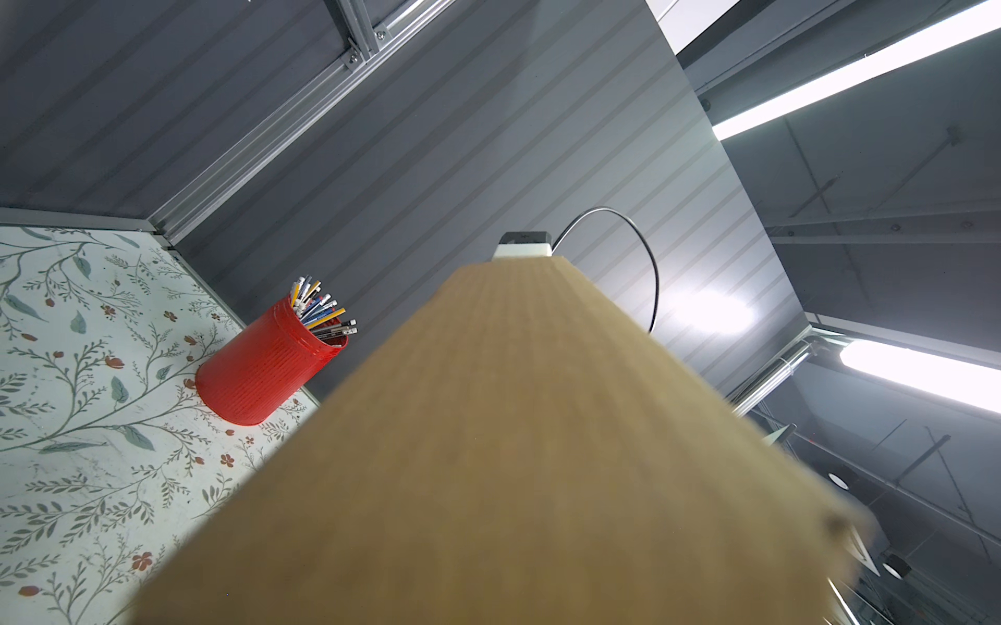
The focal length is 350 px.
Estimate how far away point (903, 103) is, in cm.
192.4
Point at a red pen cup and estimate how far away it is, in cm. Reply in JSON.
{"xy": [272, 357], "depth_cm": 43.8}
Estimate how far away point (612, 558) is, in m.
0.03
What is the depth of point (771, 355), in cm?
83.2
